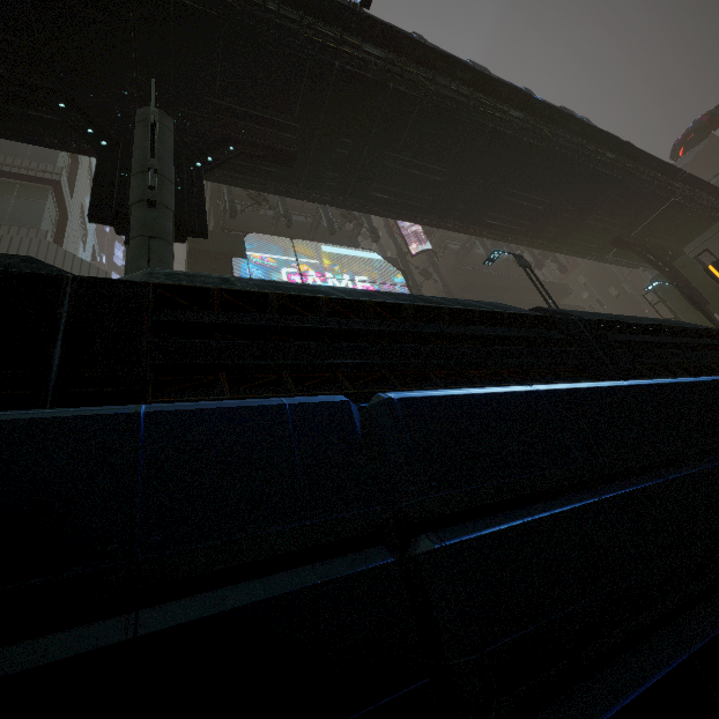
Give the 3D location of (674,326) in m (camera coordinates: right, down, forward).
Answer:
(6.05, -0.64, 7.10)

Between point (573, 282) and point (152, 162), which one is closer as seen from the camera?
point (152, 162)

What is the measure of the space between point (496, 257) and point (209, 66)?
33.1 ft

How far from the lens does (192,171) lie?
9.33 meters

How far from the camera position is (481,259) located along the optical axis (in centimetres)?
2984

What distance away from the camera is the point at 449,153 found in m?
13.7

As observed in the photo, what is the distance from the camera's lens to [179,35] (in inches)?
360

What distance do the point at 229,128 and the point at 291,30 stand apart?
2.97 metres

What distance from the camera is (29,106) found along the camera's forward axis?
9.52 meters

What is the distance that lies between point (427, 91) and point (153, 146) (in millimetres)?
8850

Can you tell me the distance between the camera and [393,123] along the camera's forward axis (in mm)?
12295

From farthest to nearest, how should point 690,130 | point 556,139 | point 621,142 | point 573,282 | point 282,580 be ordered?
point 573,282, point 690,130, point 621,142, point 556,139, point 282,580

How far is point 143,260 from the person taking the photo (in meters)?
6.10

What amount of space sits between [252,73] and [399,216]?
319 inches

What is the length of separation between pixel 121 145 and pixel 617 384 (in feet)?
35.2

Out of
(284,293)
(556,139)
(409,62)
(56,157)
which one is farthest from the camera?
(56,157)

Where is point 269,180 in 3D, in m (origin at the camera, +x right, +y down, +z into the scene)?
(-3.11, -6.19, 12.84)

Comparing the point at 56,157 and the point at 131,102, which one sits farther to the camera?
the point at 56,157

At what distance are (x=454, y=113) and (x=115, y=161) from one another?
34.3 feet

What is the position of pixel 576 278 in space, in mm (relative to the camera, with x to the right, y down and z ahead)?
(21638, -8152, 36963)

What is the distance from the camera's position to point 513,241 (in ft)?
65.6

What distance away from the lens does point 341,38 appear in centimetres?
1035

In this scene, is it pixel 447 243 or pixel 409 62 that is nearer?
pixel 409 62
